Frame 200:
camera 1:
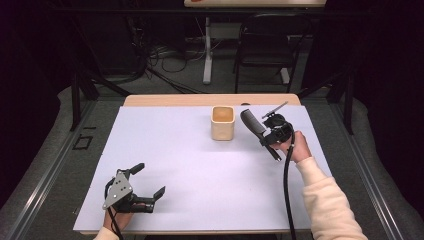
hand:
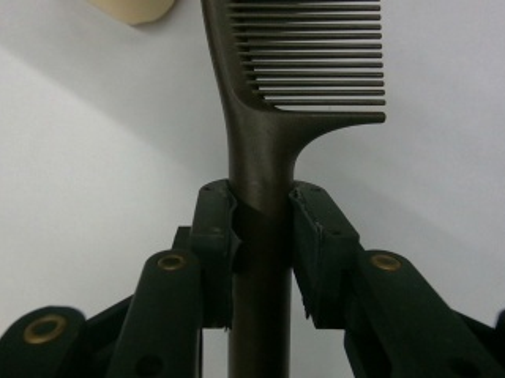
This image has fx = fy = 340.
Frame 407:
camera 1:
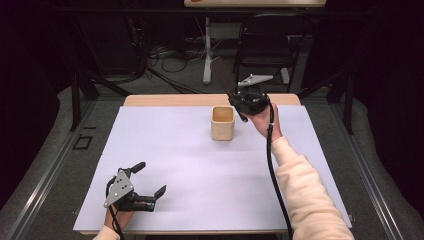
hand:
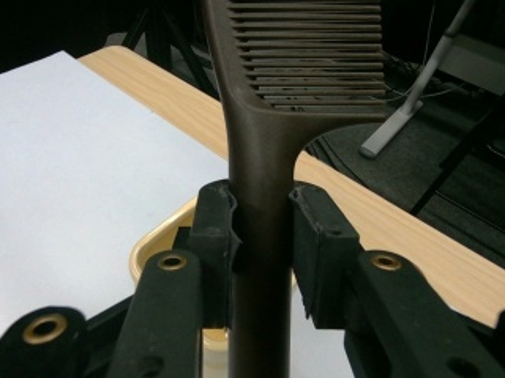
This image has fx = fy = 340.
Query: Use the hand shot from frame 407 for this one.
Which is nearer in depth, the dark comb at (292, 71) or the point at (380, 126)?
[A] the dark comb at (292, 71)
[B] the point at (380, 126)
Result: [A] the dark comb at (292, 71)
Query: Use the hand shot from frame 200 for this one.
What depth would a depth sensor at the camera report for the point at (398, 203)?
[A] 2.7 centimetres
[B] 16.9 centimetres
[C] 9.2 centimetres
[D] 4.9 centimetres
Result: [B] 16.9 centimetres
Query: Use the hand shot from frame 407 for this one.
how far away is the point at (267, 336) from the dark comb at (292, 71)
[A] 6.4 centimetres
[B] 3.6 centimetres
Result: [A] 6.4 centimetres
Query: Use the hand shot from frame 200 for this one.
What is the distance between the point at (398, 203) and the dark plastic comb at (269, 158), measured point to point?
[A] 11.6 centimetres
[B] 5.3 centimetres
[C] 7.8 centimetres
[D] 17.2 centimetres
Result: [A] 11.6 centimetres
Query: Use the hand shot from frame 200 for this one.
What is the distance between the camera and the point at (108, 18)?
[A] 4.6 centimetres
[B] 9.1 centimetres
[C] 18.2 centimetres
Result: [C] 18.2 centimetres
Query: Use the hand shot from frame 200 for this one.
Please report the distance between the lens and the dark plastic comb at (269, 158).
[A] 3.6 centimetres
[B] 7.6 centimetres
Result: [B] 7.6 centimetres
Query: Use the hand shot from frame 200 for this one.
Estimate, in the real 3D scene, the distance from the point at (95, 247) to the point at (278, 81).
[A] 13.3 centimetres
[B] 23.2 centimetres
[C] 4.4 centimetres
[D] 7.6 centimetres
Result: [A] 13.3 centimetres
